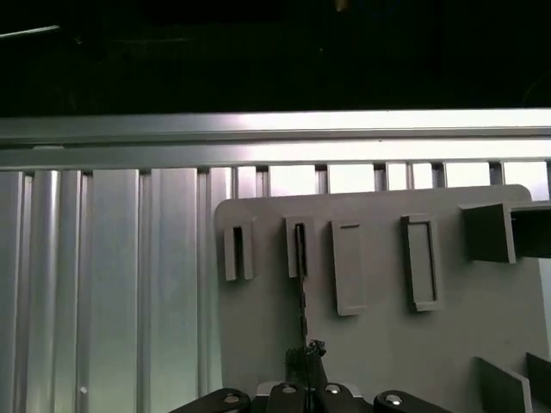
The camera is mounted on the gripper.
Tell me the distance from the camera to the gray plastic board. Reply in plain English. From the lens, the gray plastic board is about 0.216 m away.
